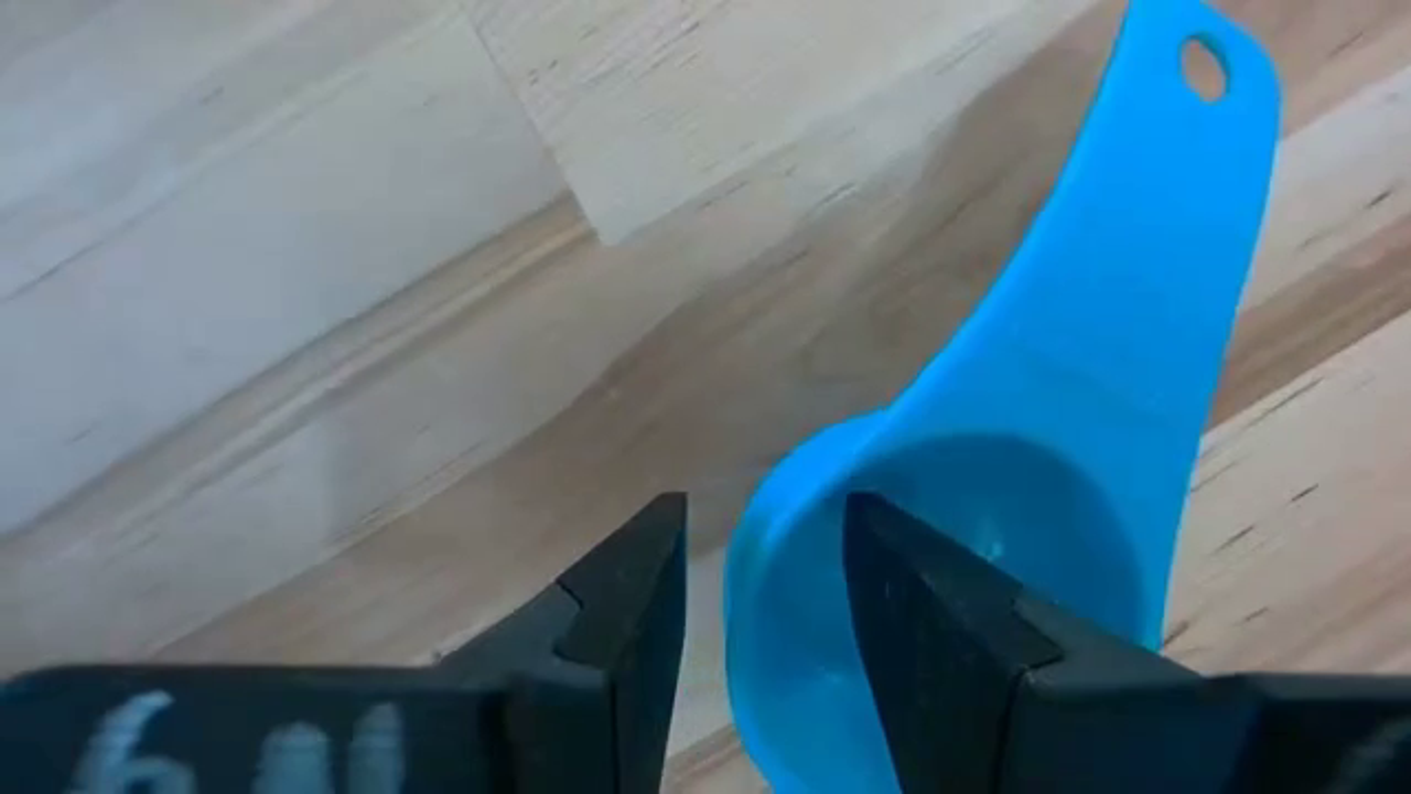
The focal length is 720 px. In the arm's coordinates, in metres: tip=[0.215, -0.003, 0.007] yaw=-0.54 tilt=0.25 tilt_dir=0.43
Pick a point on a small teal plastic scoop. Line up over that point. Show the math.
Small teal plastic scoop: pixel (1030, 448)
Going straight down, the gripper lands at: (776, 527)
Gap right in the image ≈ 0.033 m
Gap up in the image ≈ 0.014 m
Image right, in the arm's axes = (cos(yaw), sin(yaw)) = (cos(-0.54), sin(-0.54)) = (0.858, -0.514)
Image up, in the arm's axes = (-sin(yaw), cos(yaw)) = (0.514, 0.858)
Move = gap right × image right + gap up × image up = 0.033 × (0.858, -0.514) + 0.014 × (0.514, 0.858) = (0.036, -0.005) m
Goal = tip + move = (0.215, -0.003) + (0.036, -0.005) = (0.251, -0.008) m
Length of the move = √(0.036² + (-0.005)²) = 0.036 m
Already lined up (within 0.02 m)? 0.036 ≥ 0.02, so no
